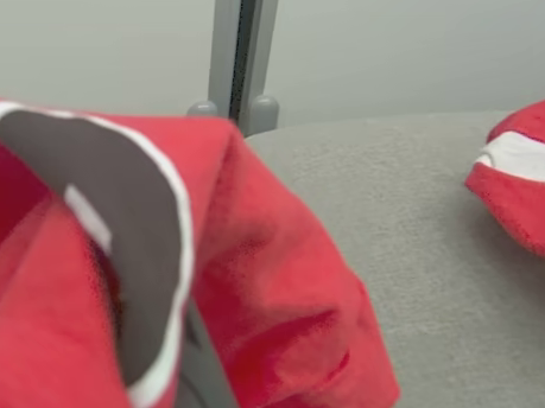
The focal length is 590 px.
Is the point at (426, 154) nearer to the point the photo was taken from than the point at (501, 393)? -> No.
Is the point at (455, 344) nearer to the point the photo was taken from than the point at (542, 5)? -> Yes.
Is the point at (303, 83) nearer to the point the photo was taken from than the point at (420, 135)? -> No.
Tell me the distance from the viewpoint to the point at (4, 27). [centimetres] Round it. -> About 58 cm.
